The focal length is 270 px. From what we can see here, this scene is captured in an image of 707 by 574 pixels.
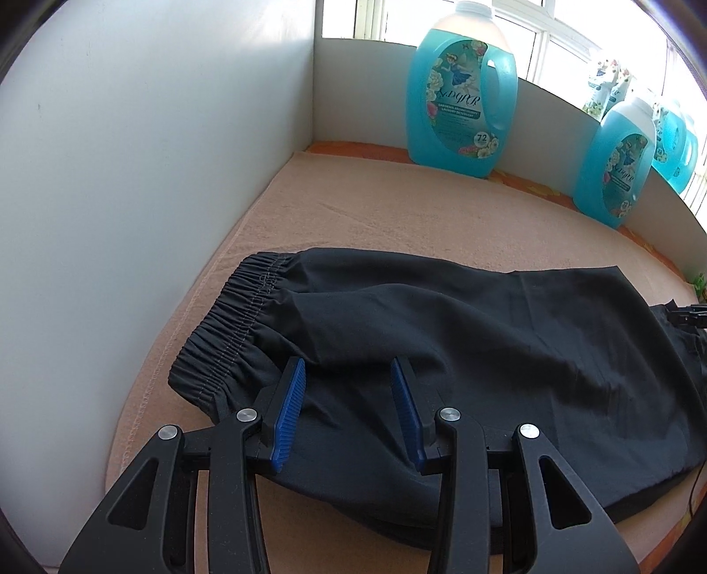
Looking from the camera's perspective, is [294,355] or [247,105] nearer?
[294,355]

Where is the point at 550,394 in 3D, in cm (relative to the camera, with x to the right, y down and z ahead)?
(12.9, 6.5, 13.0)

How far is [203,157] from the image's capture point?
0.163 m

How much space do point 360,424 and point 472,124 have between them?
365 mm

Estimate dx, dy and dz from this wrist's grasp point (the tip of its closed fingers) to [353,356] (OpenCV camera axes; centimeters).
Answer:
(0.2, -0.2, 0.3)

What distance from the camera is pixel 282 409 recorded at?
8.1cm

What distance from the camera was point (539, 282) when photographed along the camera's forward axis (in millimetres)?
189

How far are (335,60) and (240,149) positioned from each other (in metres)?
0.243

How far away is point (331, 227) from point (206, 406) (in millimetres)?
174

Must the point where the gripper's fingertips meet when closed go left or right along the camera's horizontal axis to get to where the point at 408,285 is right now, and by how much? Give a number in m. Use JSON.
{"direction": "right", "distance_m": 0.036}

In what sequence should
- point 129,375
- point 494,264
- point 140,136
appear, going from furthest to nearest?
point 494,264
point 129,375
point 140,136

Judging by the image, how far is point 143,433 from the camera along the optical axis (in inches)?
4.11

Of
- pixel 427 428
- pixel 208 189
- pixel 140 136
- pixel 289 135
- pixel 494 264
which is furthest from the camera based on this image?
pixel 289 135

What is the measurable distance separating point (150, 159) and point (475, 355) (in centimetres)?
22.4

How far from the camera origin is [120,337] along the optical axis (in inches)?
4.47

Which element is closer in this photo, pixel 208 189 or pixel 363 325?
pixel 363 325

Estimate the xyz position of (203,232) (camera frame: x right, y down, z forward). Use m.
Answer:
(-0.115, -0.046, 0.188)

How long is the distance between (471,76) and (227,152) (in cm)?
29.9

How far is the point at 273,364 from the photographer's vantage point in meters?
0.134

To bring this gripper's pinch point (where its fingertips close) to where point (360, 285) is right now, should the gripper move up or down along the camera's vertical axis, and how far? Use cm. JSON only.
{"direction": "up", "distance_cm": 3.9}

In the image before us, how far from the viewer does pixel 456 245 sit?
0.753 ft

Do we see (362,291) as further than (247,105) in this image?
No

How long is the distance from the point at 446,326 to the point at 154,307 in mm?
184

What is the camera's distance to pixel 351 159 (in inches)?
13.21

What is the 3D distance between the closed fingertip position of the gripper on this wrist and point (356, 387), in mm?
14

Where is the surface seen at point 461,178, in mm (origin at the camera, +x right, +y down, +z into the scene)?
(153, -155, 328)

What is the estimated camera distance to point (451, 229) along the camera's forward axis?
245 millimetres
